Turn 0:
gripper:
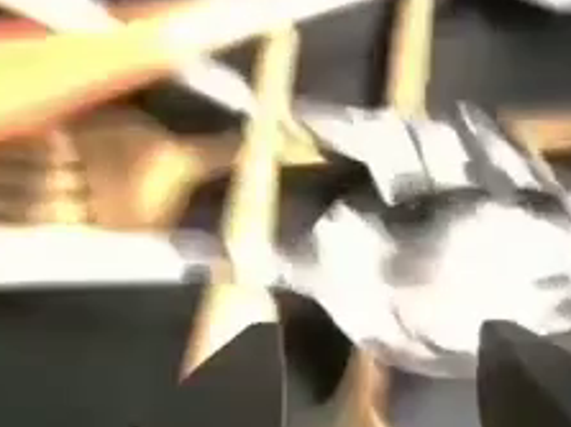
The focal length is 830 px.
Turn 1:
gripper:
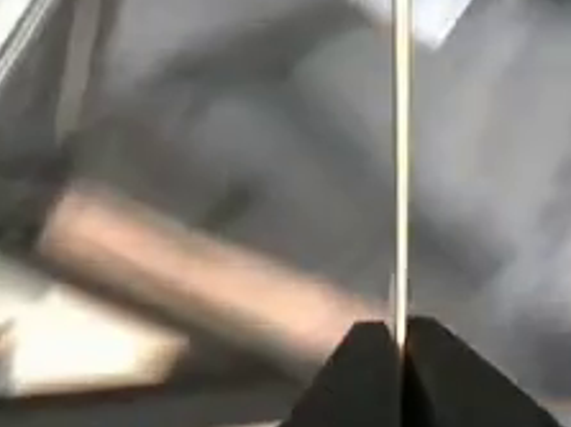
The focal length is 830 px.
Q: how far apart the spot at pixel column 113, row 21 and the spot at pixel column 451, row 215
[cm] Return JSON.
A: {"value_cm": 16.3}
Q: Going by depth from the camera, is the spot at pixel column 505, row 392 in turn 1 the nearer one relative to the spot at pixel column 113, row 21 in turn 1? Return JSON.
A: {"value": true}
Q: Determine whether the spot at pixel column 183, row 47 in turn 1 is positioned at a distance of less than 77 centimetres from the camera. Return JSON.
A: {"value": true}
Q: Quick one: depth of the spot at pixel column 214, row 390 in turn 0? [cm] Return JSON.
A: {"value_cm": 8.3}
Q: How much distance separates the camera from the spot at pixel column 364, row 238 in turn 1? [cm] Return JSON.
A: {"value_cm": 34.2}
